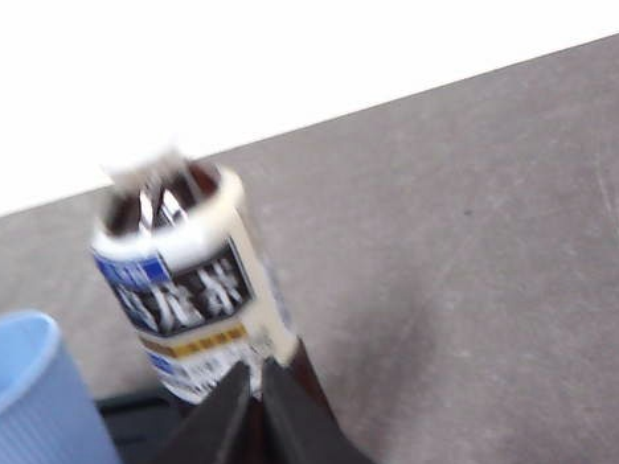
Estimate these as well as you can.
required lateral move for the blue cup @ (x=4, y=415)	Left.
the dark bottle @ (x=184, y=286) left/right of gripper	Left.
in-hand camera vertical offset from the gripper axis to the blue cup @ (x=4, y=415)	Down by 0.095m.
